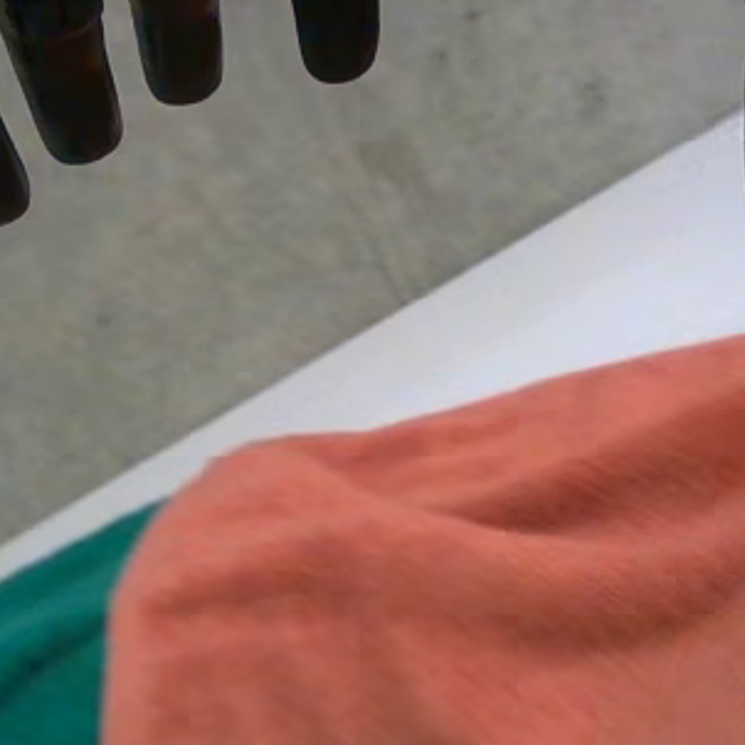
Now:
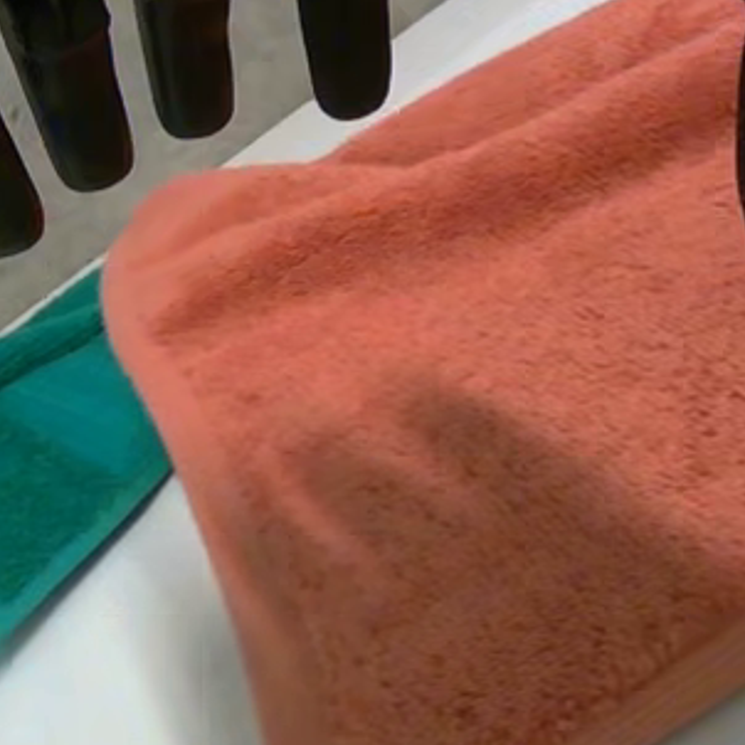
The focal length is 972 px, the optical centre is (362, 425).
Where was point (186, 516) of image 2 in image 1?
out of view
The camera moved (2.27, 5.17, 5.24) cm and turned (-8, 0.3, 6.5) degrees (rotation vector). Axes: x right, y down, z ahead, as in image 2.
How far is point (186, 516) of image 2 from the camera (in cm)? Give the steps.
Match in image 1: out of view, so can't triangulate
Depth by eye: about 26.7 cm
